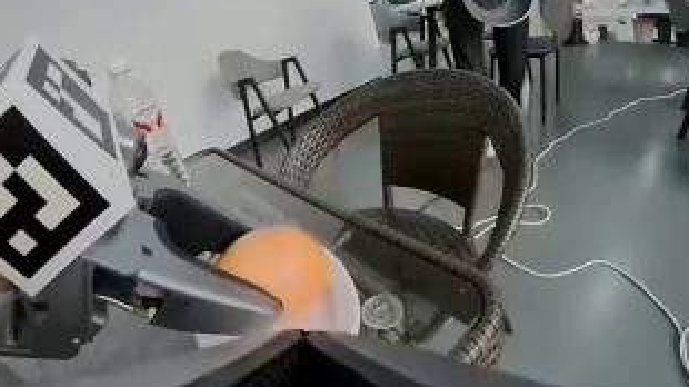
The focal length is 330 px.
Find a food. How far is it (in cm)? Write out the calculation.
Position in the image: (281, 259)
Edges: (241, 236), (325, 291)
Size in the image = √((325 - 241)² + (291 - 236)²) = 100 px
Real size ≈ 6.5 cm
Depth = focal length × real size / size in the image = 330 × 6.5 / 100 = 21.4 cm
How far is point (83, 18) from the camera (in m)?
1.59
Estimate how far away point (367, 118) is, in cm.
75.4
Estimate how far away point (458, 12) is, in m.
1.37
